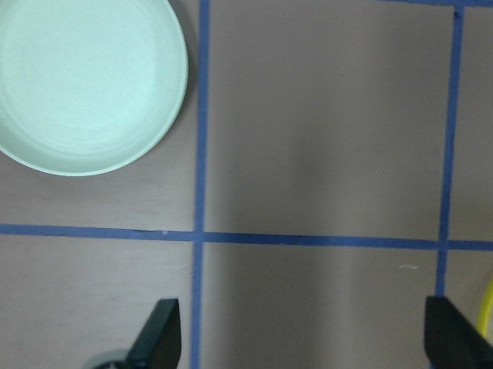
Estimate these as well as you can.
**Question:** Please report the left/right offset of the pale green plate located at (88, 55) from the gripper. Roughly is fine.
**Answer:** From here, 179 millimeters to the left.

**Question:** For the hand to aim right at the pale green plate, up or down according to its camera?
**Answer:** Up, in the image.

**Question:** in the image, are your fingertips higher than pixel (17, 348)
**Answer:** Yes.

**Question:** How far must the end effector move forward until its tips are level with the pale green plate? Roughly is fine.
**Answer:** 224 millimeters along the approach axis.

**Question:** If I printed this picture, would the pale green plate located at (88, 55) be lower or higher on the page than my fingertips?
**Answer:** In the picture, the pale green plate located at (88, 55) appears higher than the fingertips.

